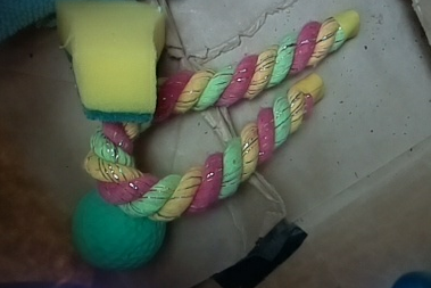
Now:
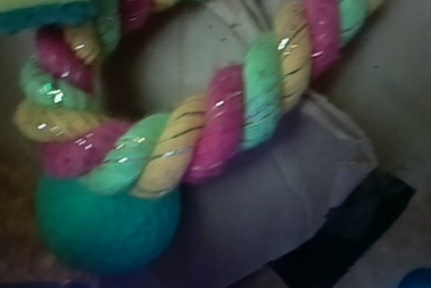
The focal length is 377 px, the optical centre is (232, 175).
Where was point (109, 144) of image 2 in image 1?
[148, 187]
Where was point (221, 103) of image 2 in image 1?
[211, 173]
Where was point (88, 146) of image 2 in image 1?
[135, 187]
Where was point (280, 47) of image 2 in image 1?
[244, 148]
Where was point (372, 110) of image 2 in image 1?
[286, 184]
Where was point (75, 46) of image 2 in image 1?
[127, 128]
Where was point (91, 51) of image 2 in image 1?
[134, 132]
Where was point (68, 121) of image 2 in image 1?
[123, 172]
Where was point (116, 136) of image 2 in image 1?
[152, 184]
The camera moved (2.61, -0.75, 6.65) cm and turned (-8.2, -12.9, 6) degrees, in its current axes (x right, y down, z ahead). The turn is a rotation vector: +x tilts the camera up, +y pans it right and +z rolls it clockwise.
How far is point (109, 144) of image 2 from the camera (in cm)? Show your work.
Match in image 1: (148, 187)
Lens distortion: small
Without the rotation = (148, 187) rotated by (8.2, 12.9, -6) degrees = (233, 137)
Parallax in x = 233 - 109 = 124 px
Pixels from centre = 233 - 232 = 1 px
Depth = (focal length × move right - pixels from centre × move ahead) / parallax = (377 × 2.61 - 1 × 6.65) / 124 = (983.97 - 6.65) / 124 = 977.32 / 124 = 7.9 cm
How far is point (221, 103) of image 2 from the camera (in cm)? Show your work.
Match in image 1: (211, 173)
Lens distortion: small
Without the rotation = (211, 173) rotated by (8.2, 12.9, -6) degrees = (294, 116)
Parallax in x = 294 - 221 = 73 px
Pixels from centre = 294 - 232 = 62 px
Depth = (focal length × move right - pixels from centre × move ahead) / parallax = (377 × 2.61 - 62 × 6.65) / 73 = (983.97 - 412.3) / 73 = 571.67 / 73 = 7.8 cm
